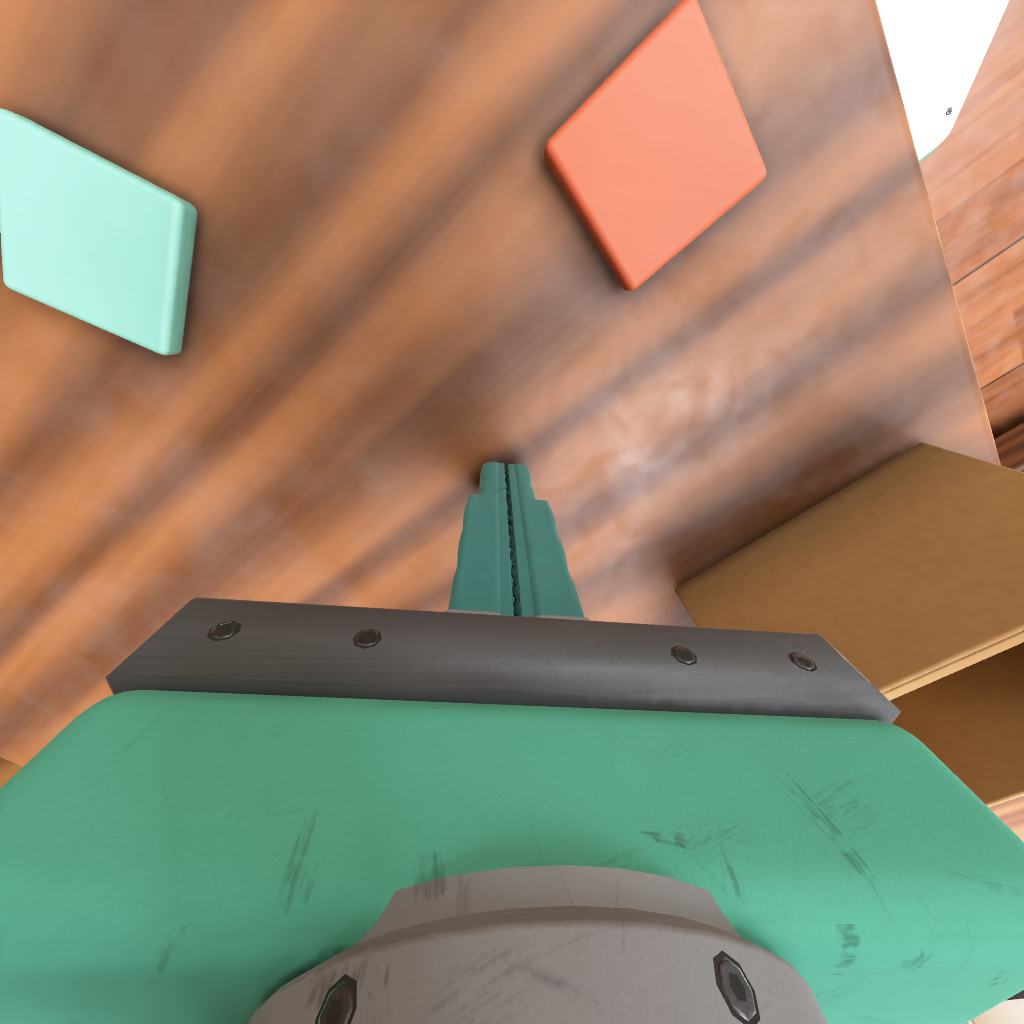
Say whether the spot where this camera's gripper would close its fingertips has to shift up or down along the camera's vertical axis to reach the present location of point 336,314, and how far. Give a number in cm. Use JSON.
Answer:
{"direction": "up", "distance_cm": 7.4}

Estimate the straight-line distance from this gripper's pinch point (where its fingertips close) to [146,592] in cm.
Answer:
23.3

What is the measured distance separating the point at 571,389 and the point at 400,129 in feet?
0.393

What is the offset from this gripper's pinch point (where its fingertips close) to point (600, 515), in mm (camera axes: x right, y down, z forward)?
(55, 17, 18)

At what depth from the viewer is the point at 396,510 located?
221 mm

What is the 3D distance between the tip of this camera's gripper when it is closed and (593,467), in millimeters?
50

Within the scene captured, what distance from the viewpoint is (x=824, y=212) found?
16.4cm

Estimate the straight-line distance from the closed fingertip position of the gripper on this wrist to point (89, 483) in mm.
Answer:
221

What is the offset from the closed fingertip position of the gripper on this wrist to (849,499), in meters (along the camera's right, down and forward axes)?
(0.187, 0.008, 0.005)

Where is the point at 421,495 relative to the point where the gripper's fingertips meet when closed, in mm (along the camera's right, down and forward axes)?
(-46, 5, 10)

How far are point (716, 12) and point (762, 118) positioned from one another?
3.7cm

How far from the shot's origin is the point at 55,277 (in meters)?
0.159

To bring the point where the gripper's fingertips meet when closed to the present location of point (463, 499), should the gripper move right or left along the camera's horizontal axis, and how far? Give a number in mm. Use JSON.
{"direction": "left", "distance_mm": 23}

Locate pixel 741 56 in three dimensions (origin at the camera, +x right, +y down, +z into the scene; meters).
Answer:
(0.083, -0.166, 0.143)

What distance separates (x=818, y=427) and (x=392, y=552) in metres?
0.242

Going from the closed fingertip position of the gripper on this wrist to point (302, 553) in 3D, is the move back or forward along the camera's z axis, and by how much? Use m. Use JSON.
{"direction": "forward", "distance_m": 0.025}

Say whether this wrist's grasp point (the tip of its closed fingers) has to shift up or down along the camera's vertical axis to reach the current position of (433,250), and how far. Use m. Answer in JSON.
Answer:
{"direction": "up", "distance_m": 0.097}

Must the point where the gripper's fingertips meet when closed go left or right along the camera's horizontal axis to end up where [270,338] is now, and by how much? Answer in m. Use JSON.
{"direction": "left", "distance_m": 0.107}

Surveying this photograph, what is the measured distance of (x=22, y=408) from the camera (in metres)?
0.192

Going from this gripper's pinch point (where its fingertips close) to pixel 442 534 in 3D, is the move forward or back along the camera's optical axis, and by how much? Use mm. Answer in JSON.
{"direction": "forward", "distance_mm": 21}
